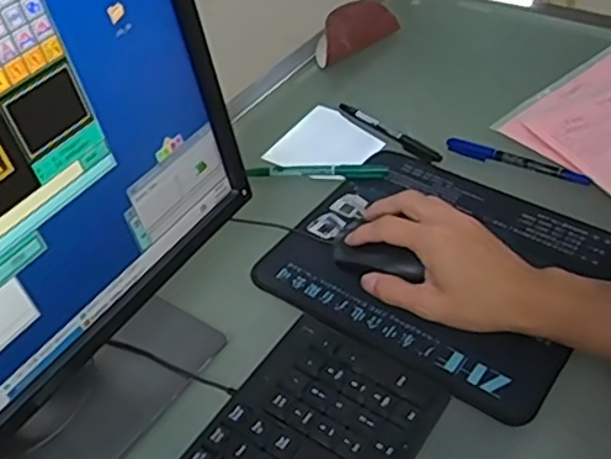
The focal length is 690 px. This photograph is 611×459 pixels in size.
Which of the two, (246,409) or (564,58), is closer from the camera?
(246,409)

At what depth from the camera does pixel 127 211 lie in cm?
44.9

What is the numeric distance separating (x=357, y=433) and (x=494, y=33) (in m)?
0.628

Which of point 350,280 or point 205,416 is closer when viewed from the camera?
point 205,416

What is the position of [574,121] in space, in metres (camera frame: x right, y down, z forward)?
(0.273, -0.109, 0.687)

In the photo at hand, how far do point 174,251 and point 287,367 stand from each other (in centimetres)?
11.5

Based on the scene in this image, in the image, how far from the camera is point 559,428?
1.504 ft

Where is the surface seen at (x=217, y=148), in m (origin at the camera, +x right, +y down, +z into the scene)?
(-0.063, -0.058, 0.502)

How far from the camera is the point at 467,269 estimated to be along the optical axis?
0.492m

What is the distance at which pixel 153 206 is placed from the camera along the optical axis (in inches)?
18.35

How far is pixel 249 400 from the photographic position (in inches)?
18.70

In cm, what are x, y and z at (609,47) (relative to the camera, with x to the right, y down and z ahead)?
(35.5, -21.3, 79.1)

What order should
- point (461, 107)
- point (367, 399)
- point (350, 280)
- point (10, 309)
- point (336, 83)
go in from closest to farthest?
point (10, 309) < point (367, 399) < point (350, 280) < point (336, 83) < point (461, 107)

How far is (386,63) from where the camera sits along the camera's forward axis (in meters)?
0.991

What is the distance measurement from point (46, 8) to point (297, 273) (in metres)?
0.296

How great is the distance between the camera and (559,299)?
47.6 cm

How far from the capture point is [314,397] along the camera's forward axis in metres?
0.470

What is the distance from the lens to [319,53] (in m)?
0.831

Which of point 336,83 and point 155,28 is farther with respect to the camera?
point 336,83

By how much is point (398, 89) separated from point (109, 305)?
656 mm

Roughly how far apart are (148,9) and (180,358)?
251 millimetres

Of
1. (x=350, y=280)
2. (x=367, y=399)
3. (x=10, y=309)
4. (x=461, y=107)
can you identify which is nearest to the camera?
(x=10, y=309)

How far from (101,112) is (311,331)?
21.6 cm
